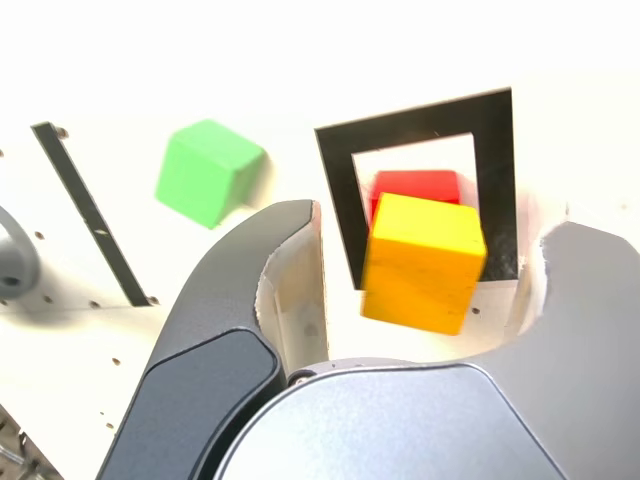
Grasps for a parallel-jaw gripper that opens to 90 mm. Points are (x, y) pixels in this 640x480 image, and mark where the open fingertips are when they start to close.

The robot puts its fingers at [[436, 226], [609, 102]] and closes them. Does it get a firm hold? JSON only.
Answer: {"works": false, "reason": "finger_hits_object"}

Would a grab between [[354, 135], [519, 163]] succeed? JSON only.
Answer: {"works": false, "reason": "misses"}

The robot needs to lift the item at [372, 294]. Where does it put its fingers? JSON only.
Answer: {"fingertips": [[349, 239], [495, 258]]}

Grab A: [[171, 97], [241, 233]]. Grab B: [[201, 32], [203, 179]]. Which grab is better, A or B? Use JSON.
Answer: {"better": "A", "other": "finger_hits_object"}

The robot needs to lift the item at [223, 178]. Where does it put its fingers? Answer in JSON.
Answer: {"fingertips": [[157, 135], [280, 202]]}

